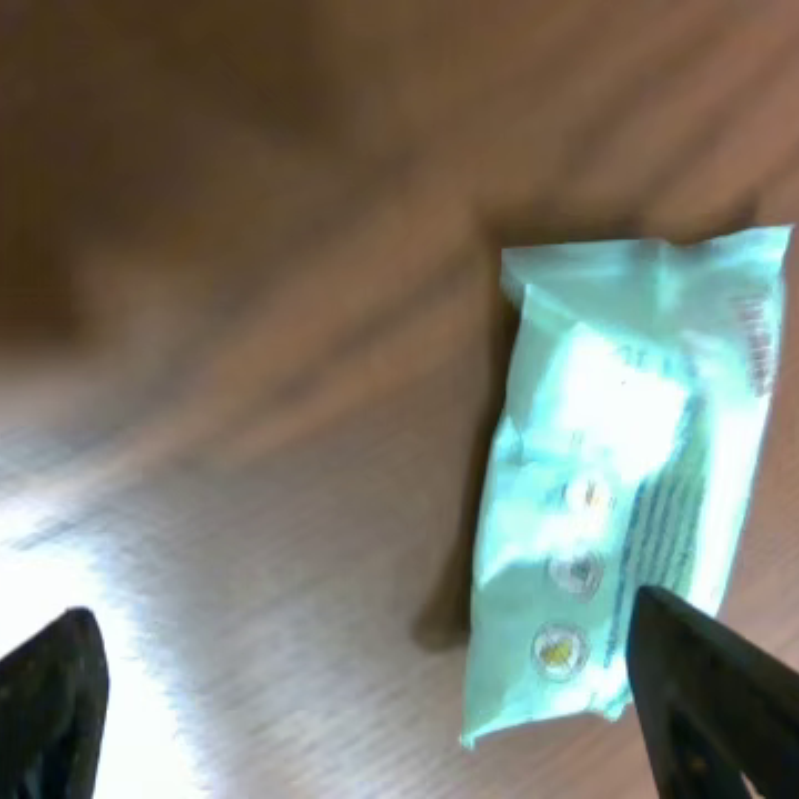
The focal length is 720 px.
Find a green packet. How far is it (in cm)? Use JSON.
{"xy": [624, 456], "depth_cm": 16.8}
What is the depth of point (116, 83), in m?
0.13
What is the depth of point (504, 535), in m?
0.17
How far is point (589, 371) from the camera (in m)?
0.16
